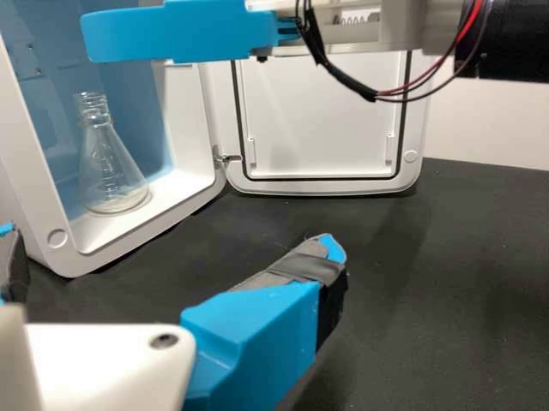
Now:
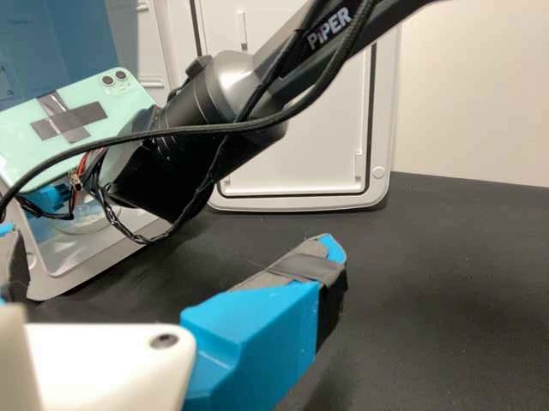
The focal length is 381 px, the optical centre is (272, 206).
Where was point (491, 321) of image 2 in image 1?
[530, 311]
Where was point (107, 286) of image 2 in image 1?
[136, 265]
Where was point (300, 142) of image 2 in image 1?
[329, 124]
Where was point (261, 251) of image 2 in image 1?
[287, 234]
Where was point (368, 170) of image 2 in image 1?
[399, 154]
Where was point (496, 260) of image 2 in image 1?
[534, 249]
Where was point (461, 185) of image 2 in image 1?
[495, 172]
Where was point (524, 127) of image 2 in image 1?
out of view
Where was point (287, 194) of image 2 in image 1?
[314, 178]
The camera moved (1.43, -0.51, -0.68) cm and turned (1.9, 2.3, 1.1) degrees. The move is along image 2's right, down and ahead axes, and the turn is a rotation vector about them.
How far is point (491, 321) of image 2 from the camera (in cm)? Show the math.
Same point in image 1: (530, 311)
Lens distortion: too large to triangulate
Estimated depth ≈ 33.6 cm
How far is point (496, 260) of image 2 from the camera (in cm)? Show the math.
Same point in image 1: (534, 249)
Lens distortion: too large to triangulate
Estimated depth ≈ 41.3 cm
